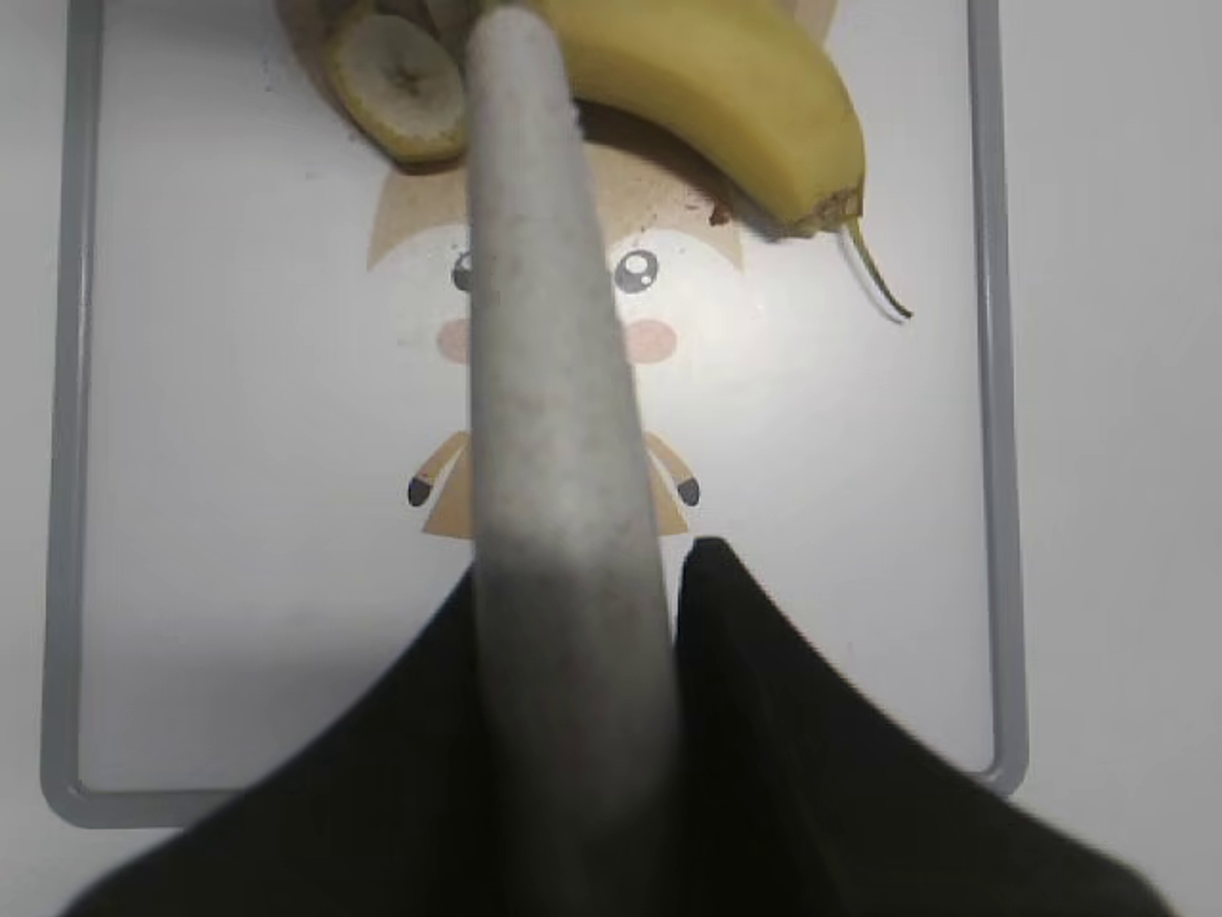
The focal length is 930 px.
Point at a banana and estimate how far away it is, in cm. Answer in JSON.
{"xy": [396, 81], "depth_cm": 21.4}
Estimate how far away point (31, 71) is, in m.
0.23
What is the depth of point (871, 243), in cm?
22.6
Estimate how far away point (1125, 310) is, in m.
0.23
